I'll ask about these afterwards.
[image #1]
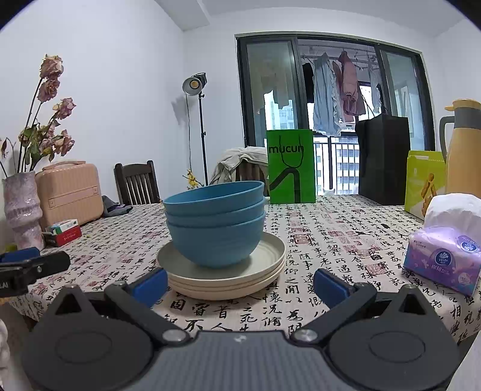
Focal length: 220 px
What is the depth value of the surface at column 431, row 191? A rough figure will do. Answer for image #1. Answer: Close to 454 mm.
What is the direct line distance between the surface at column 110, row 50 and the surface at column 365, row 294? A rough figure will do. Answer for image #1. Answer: Close to 1714 mm.
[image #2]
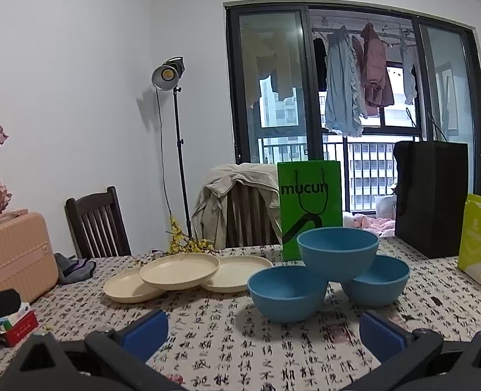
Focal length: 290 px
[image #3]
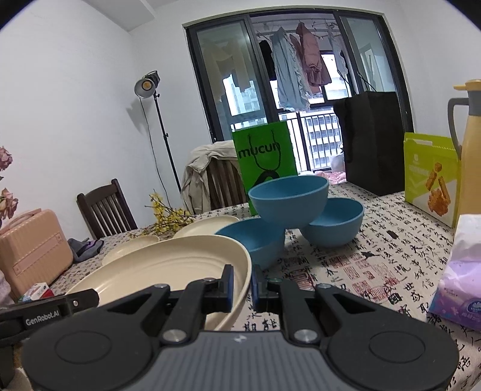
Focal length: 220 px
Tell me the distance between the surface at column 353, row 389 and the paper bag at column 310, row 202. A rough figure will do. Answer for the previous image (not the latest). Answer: About 770 mm, straight-line.
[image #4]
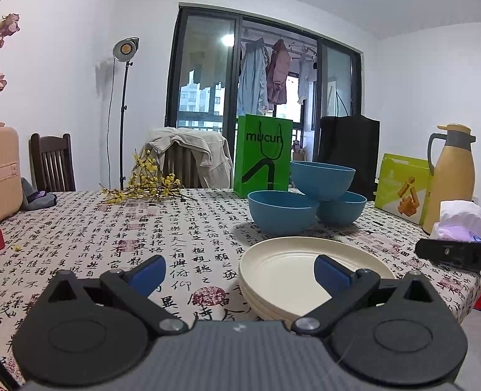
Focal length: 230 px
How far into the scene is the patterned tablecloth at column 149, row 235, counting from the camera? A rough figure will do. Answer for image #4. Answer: 445 mm or so.
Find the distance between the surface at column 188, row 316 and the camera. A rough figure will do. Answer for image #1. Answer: 258 mm or so.
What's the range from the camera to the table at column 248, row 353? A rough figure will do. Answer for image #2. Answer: The depth is 435 mm.
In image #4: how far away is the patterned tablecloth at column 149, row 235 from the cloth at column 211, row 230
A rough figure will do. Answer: ~133 mm
